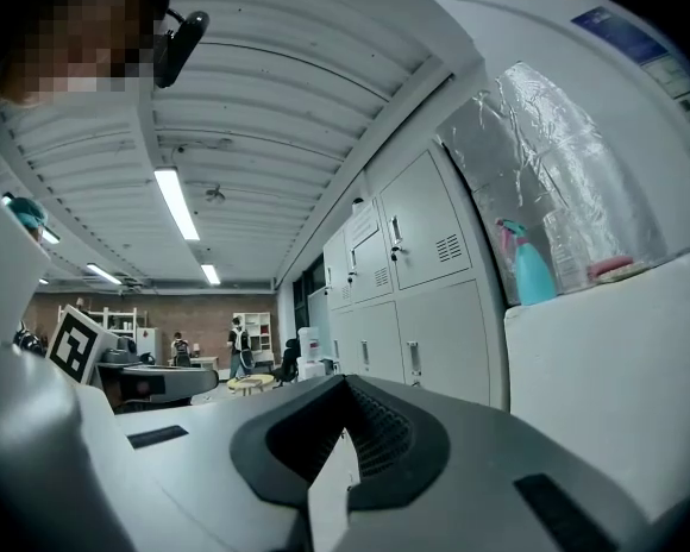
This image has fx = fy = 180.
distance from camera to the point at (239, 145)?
about 131 centimeters
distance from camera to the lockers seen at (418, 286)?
about 54 centimeters
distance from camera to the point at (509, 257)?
about 36 centimeters
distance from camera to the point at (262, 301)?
about 465 centimeters
